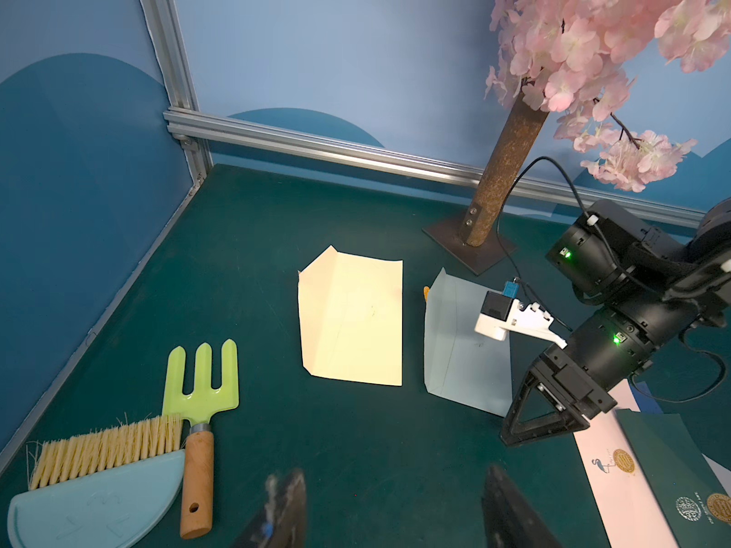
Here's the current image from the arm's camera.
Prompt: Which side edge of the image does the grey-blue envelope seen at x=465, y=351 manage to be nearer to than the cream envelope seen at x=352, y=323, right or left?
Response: right

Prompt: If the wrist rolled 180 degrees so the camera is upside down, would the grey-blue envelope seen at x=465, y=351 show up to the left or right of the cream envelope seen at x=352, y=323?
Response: left

